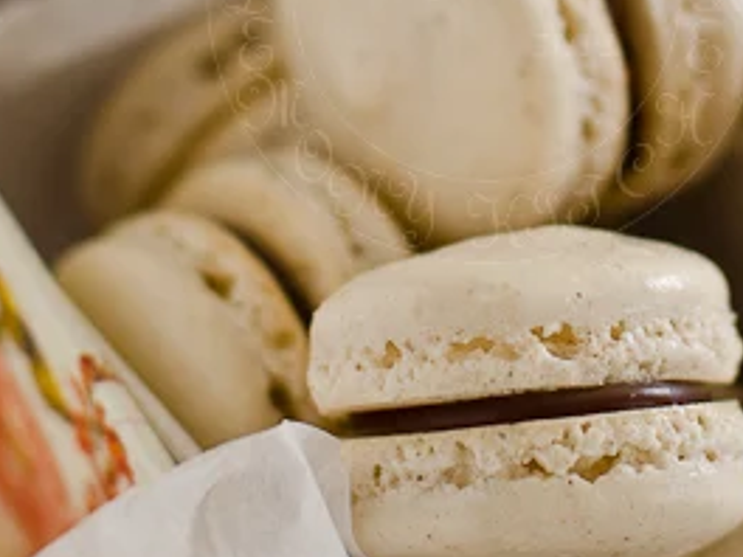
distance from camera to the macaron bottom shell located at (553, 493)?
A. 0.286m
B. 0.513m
A
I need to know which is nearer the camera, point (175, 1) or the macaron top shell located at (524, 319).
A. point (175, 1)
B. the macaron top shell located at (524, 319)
B
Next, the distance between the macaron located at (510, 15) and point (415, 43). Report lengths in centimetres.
1.4cm
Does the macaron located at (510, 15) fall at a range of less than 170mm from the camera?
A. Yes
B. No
B
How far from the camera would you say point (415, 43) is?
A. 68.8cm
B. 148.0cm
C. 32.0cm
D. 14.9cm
C
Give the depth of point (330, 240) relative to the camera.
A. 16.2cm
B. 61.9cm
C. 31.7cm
C
